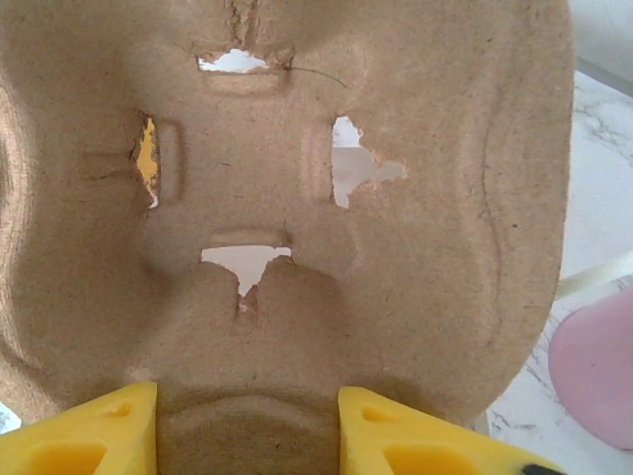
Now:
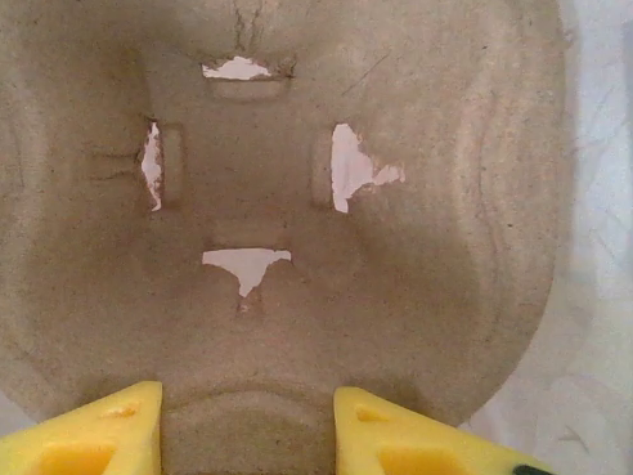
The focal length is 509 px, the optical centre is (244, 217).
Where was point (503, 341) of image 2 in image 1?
moved
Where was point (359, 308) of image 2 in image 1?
moved
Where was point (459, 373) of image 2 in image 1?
moved
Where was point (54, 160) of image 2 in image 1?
moved
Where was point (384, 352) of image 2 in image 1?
moved
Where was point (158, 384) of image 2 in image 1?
moved
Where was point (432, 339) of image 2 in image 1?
moved
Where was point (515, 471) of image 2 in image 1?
on the gripper
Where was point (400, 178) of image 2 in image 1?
moved
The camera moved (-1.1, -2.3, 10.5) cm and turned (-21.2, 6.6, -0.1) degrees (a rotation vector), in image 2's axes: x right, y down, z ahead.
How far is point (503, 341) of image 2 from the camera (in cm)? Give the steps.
Match in image 1: it moved, so can't triangulate
Depth by eye ≈ 8.6 cm
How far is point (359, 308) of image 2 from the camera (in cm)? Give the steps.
Match in image 1: it moved, so can't triangulate
Depth by eye ≈ 10.2 cm
